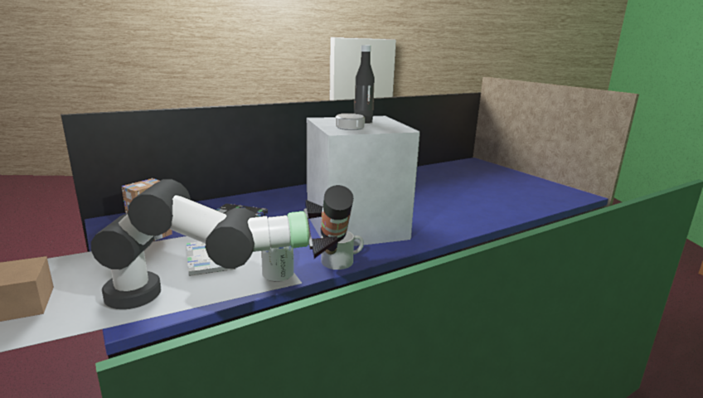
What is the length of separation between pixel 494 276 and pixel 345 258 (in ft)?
1.273

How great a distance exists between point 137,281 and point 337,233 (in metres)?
0.482

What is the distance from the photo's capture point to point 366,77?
1.336m

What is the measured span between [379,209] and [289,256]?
335mm

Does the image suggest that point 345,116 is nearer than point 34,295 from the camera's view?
No

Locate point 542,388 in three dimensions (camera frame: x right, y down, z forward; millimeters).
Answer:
(588, 583, 1361)

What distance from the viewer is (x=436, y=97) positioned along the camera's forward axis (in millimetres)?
2144

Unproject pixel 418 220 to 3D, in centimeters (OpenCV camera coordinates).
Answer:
(23.3, 7.7, 154.2)

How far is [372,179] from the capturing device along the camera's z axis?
1285 mm

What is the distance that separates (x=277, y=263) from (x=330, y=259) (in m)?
0.157

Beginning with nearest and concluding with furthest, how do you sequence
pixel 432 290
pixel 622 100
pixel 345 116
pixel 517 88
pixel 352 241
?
1. pixel 432 290
2. pixel 352 241
3. pixel 345 116
4. pixel 622 100
5. pixel 517 88

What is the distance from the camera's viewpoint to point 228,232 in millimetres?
879

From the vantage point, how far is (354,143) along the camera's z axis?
48.43 inches

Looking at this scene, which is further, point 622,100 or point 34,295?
point 622,100

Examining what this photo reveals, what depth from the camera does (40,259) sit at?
103.2 centimetres

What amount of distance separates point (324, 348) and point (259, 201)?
957 millimetres

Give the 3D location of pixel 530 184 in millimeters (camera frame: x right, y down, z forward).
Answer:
(803, -65, 1977)

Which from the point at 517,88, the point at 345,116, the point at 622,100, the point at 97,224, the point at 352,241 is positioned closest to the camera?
the point at 352,241

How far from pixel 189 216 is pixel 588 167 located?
165.6 cm

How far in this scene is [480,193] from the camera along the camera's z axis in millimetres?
1839

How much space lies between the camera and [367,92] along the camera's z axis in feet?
4.434

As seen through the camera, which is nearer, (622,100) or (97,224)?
(97,224)

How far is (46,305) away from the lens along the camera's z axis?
0.998 m
